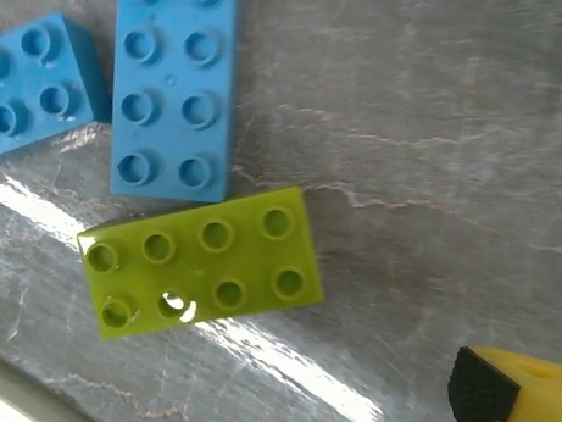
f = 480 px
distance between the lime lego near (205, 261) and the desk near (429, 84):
3.2 inches
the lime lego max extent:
2.5 inches
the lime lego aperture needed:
1.2 inches
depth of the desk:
5.4 inches
